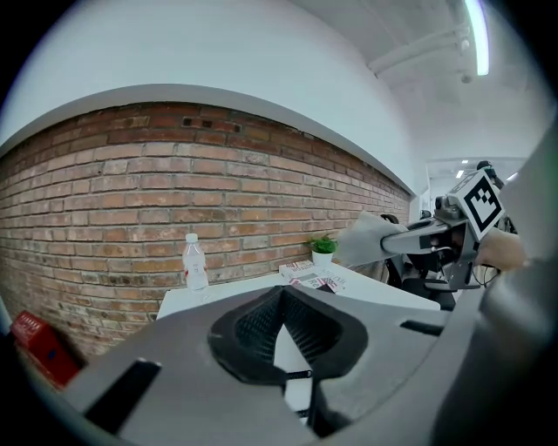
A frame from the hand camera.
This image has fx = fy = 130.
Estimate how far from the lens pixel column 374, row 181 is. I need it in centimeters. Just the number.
101.6
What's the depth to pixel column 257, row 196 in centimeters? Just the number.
52.5
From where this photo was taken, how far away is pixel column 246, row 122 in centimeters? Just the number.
46.4
